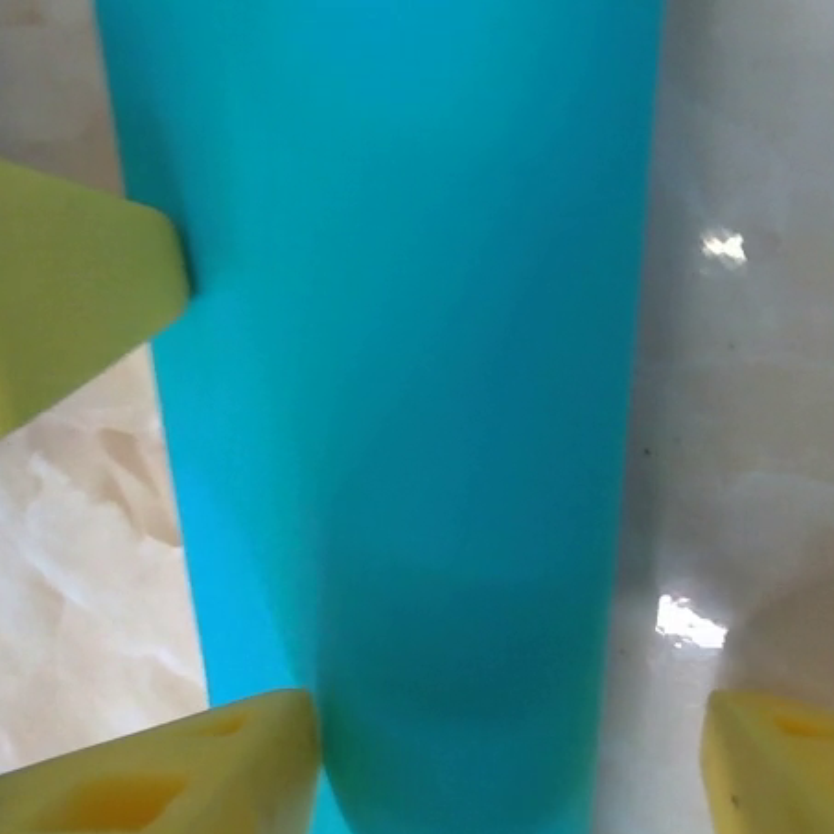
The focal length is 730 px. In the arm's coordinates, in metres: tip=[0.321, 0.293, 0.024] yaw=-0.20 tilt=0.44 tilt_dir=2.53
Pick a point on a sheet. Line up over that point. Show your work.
Sheet: pixel (400, 369)
Where the gripper would land: (514, 721)
Error right in the picture: about -0.015 m
Error up in the picture: about 0.045 m
Picture right, in the arm's axes = (cos(yaw), sin(yaw)) = (cos(-0.20), sin(-0.20)) = (0.980, -0.199)
Picture up, in the arm's axes = (-sin(yaw), cos(yaw)) = (0.199, 0.980)
Move = error right * picture right + error up * picture up = -0.015 * (0.980, -0.199) + 0.045 * (0.199, 0.980) = (-0.006, 0.047) m
Goal = tip + move = (0.321, 0.293) + (-0.006, 0.047) = (0.315, 0.340) m
Length of the move = sqrt((-0.006)^2 + 0.047^2) = 0.047 m
Already lined up (within 0.02 m)? 0.047 >= 0.02, so no
